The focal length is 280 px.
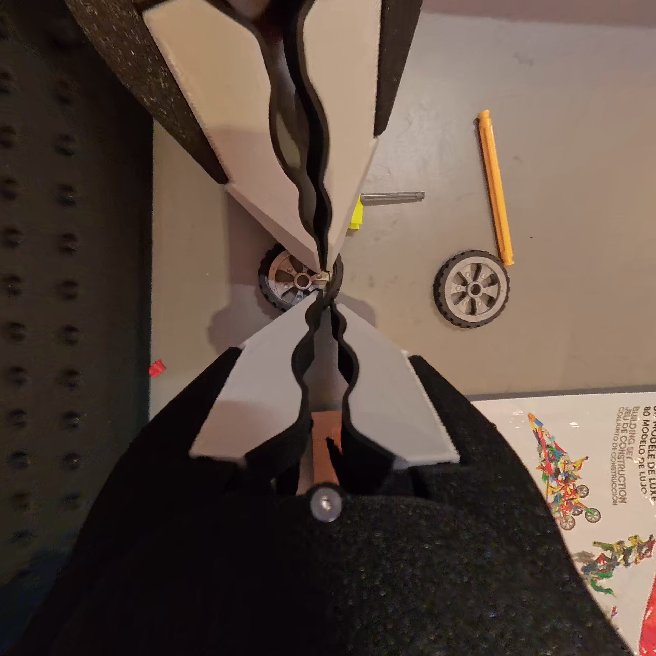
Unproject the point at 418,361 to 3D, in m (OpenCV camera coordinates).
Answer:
(0.030, 0.011, 0.092)

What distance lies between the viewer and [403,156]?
156 millimetres

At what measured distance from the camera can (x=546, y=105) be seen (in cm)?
16.0

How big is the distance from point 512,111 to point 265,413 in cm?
21.0

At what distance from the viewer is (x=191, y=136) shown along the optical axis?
83 mm

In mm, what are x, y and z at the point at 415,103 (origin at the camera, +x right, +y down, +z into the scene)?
(49, -125, 154)

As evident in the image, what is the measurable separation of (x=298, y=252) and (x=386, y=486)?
0.340 ft

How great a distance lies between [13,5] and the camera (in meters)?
0.12

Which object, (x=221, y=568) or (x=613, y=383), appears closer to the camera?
(x=221, y=568)

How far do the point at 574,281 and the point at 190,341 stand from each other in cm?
23.8

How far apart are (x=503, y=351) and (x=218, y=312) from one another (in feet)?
0.58

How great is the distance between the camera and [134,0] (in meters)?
0.06

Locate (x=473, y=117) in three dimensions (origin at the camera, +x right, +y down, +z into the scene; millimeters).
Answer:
(83, -120, 157)

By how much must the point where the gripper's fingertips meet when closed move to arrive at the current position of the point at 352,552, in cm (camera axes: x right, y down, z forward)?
(0.4, 5.2, -10.7)

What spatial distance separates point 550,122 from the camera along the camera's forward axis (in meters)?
0.16

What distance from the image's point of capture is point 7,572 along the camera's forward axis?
141mm

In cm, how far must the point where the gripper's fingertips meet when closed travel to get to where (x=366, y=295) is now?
2.5

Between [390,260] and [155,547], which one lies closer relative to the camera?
[155,547]

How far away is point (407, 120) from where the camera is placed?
0.507 ft

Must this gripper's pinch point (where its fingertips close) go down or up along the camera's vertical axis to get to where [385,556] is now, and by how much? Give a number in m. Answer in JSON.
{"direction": "down", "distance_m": 0.052}

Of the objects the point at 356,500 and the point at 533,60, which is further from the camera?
the point at 533,60

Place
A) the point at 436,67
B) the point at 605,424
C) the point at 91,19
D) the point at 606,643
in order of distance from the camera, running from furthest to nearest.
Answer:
the point at 605,424, the point at 436,67, the point at 91,19, the point at 606,643

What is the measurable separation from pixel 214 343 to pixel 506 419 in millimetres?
186

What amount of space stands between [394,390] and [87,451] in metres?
0.16

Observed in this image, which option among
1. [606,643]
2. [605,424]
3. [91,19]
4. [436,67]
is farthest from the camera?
[605,424]

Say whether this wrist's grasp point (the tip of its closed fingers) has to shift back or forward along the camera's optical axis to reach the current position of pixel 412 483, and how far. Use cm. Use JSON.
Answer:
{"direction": "back", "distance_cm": 9.3}

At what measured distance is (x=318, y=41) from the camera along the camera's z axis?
0.08m
